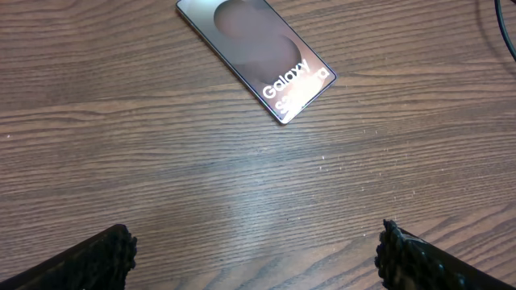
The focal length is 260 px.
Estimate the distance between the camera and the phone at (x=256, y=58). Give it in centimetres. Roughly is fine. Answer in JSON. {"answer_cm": 26}
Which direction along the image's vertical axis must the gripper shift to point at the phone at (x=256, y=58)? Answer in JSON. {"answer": "up"}
